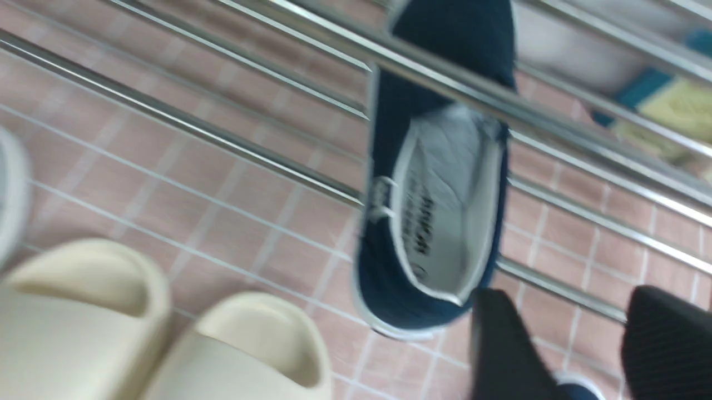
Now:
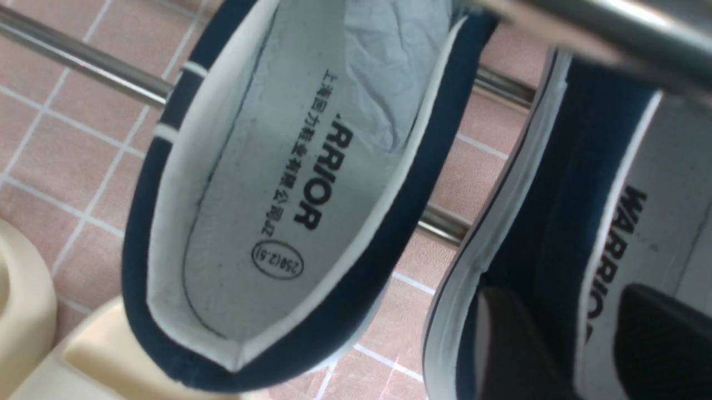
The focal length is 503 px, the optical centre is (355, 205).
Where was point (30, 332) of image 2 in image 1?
[163, 327]
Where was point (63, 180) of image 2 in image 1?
[170, 222]
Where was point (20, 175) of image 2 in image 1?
[136, 219]
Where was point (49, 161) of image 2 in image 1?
[159, 209]
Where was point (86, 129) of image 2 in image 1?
[186, 187]
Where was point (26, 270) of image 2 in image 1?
[160, 283]
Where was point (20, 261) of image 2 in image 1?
[156, 276]
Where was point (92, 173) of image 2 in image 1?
[192, 217]
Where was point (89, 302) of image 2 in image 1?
[195, 309]
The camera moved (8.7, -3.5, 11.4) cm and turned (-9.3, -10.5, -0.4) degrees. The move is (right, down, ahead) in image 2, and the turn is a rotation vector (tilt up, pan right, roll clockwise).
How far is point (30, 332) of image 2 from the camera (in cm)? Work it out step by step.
Match in image 1: (163, 327)
Lens distortion: small
Corrected for the turn = (163, 327) rotated by (9.3, 10.5, 0.4) degrees = (266, 238)
Shift in x = 266 - 30 = 236 px
Pixels from centre = 266 - 355 = -89 px
Depth = (focal length × move right - pixels from centre × move ahead) / shift = (503 × 8.7 - (-89) × 11.4) / 236 = (4376.1 - (-1014.6)) / 236 = 5390.7 / 236 = 22.8 cm
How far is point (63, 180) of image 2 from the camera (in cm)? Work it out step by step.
Match in image 1: (170, 222)
Lens distortion: small
Corrected for the turn = (170, 222) rotated by (9.3, 10.5, 0.4) degrees = (268, 140)
Shift in x = 268 - 63 = 205 px
Pixels from centre = 268 - 355 = -87 px
Depth = (focal length × move right - pixels from centre × move ahead) / shift = (503 × 8.7 - (-87) × 11.4) / 205 = (4376.1 - (-991.8)) / 205 = 5367.9 / 205 = 26.2 cm
